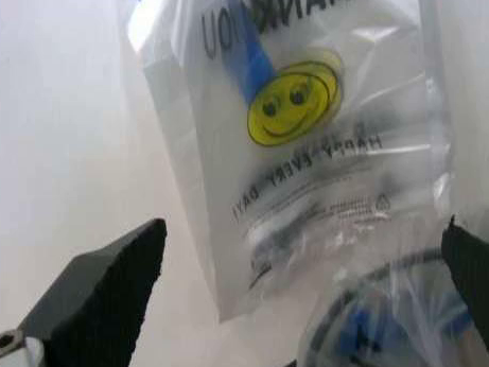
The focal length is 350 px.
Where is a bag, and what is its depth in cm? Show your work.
Location: (297, 90)
Endpoints: (169, 149), (439, 58)
Apparent size = √((439 - 169)² + (149 - 58)²) = 285 px
Actual size ≈ 30.7 cm
Depth = focal length × actual size / apparent size = 350 × 30.7 / 285 = 37.7 cm
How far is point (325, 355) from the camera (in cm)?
31.2
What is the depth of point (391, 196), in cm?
43.1
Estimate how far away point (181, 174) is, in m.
0.367
